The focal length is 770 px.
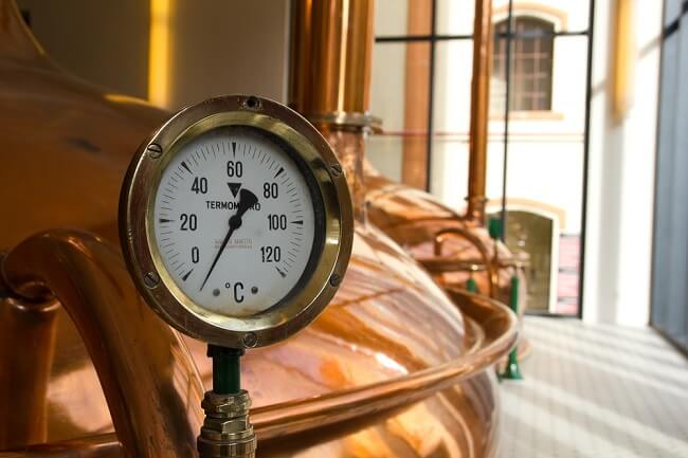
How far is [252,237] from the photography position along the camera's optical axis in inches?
17.1

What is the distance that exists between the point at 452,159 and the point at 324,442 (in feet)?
17.8

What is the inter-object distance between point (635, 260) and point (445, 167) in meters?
1.55

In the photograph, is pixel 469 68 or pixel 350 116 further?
pixel 469 68

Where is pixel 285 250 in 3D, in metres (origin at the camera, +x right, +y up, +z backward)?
(-0.03, -0.01, -0.44)

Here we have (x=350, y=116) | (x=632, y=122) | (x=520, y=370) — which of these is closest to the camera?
(x=350, y=116)

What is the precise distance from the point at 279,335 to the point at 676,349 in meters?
4.35

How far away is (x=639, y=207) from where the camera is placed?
5.39 meters

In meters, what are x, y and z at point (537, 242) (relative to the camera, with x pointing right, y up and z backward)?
(1.44, -0.10, -5.77)

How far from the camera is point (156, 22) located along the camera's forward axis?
1740 millimetres

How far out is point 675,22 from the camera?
5.11m

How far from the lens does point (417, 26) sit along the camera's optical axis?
6.05 m

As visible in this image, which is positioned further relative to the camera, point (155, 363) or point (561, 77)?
point (561, 77)

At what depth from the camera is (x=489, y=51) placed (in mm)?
3195

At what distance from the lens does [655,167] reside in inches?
211

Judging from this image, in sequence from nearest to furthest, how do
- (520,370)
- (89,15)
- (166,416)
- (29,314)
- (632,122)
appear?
(166,416) → (29,314) → (89,15) → (520,370) → (632,122)

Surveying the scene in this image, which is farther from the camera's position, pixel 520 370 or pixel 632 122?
pixel 632 122

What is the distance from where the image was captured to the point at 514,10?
5.78 metres

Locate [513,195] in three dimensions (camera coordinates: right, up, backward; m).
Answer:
(1.26, 0.25, -5.74)

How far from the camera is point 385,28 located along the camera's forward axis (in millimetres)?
6137

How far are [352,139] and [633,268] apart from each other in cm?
488

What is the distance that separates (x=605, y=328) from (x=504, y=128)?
5.33 ft

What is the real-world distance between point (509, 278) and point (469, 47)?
338 centimetres
